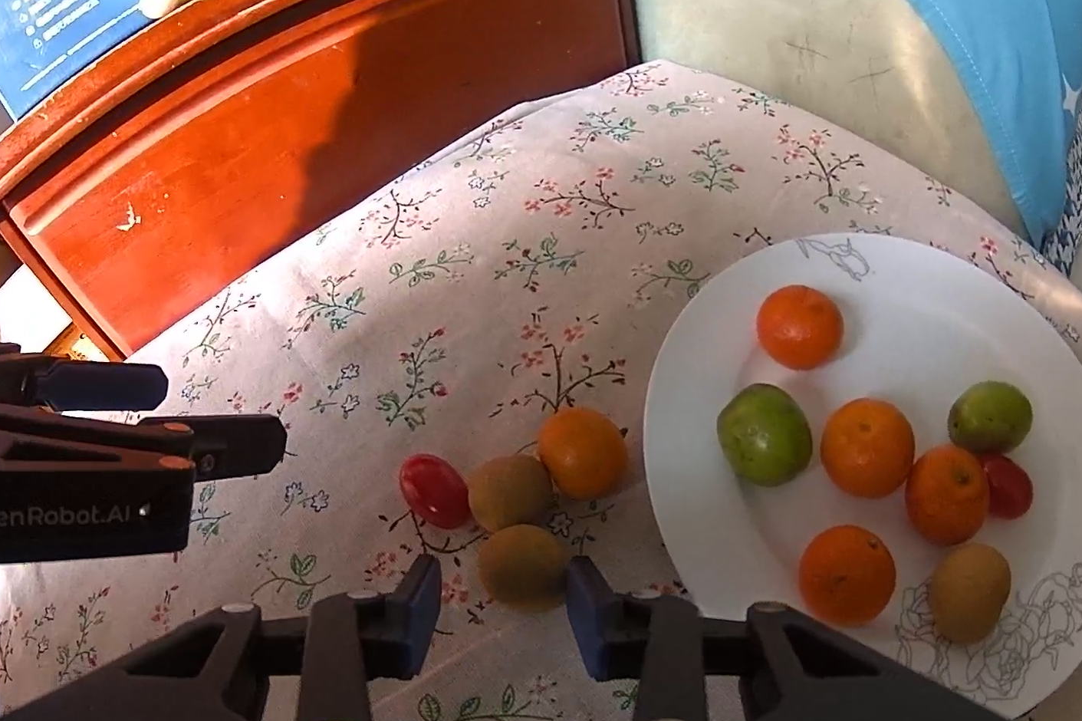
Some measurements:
Question: Suppose the red tomato located at (433, 488) gets carried past the orange located at (868, 436) to its far side. Would it go right or left across the image?
Answer: right

Question: If a scanner swept across the photo starting from its left edge, which would it reach first, the orange located at (868, 436) or the red tomato located at (433, 488)?
Answer: the red tomato

